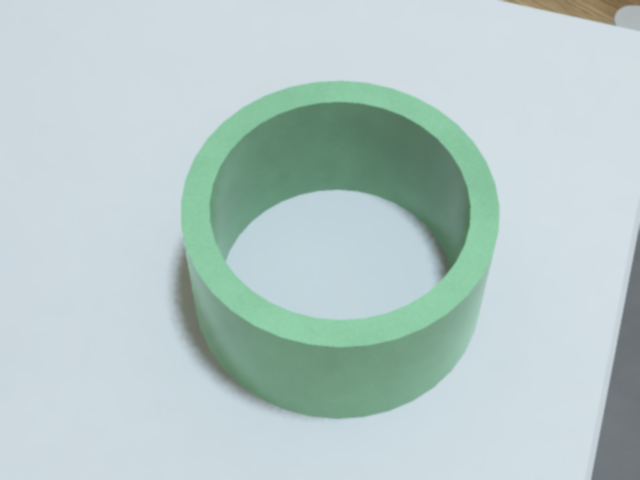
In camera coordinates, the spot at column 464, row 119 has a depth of 43.1 centimeters.
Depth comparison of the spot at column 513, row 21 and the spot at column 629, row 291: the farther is the spot at column 629, row 291.
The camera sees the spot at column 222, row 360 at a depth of 37.3 centimeters.
